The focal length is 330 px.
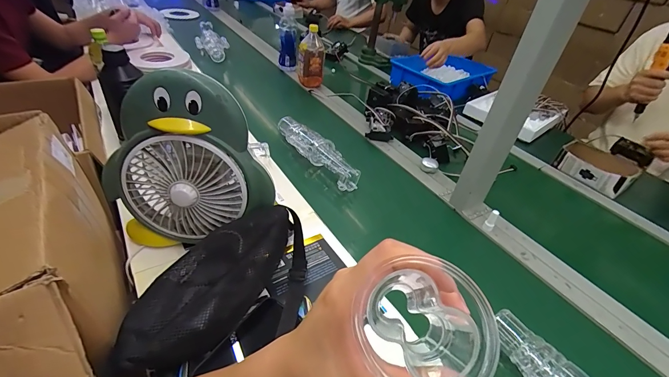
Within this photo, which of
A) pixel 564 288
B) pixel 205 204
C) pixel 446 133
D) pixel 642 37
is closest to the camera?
pixel 205 204

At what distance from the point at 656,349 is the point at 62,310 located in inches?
32.46

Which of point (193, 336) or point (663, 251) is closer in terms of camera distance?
point (193, 336)

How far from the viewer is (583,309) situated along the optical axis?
592 mm

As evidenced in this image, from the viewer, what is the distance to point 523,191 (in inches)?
54.14

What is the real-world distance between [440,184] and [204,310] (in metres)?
0.63

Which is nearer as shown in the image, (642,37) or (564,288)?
(564,288)

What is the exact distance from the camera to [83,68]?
1038 mm

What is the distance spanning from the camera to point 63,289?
1.014 feet

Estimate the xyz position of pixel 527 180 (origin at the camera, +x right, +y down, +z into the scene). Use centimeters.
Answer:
(78.0, -3.3, 132.5)

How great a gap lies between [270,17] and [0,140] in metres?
1.87

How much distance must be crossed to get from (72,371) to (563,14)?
0.76 m

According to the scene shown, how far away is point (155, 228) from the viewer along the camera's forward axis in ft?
1.75

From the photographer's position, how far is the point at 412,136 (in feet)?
3.18

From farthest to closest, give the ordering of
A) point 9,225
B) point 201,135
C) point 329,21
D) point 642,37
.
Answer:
point 329,21 → point 642,37 → point 201,135 → point 9,225

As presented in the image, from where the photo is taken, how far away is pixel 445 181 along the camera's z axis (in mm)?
841

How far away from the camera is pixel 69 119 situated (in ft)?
2.80

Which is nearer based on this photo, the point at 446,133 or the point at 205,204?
the point at 205,204

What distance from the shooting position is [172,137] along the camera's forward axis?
1.498 feet

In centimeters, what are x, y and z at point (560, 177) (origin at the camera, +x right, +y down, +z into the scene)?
(64.2, -3.0, 93.0)

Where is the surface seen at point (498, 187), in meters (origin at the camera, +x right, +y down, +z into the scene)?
(0.693, -0.006, 1.391)

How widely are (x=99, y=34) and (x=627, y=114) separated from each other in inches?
64.18

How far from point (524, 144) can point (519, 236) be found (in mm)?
492
